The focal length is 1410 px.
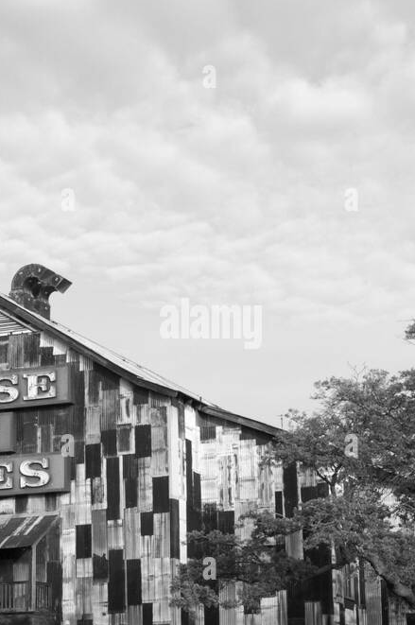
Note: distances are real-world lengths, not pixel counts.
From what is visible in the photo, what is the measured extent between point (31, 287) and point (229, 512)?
1192 centimetres

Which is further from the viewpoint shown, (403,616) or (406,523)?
(403,616)

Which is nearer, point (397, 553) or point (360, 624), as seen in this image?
point (397, 553)

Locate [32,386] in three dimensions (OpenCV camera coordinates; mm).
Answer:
(-6084, 2571, 48980)

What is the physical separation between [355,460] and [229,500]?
30.2 feet

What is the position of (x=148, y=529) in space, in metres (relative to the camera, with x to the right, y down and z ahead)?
(-1.93, 7.14, 46.23)

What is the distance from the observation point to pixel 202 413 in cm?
4921

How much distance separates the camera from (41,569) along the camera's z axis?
4708cm

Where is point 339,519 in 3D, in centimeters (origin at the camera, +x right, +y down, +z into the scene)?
(361, 566, 3830)

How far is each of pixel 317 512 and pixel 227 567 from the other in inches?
245

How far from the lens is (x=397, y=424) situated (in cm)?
4008

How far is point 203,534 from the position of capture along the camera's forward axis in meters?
45.1

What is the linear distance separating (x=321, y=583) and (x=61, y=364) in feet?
38.4

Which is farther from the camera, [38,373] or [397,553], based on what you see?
[38,373]

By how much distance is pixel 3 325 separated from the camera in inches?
1980

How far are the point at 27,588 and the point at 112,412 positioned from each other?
653 centimetres

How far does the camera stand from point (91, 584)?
46.4m

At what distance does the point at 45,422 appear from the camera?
160 ft

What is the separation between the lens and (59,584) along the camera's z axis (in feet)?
154

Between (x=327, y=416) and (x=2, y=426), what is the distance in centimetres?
1316

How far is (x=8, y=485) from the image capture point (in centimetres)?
4825
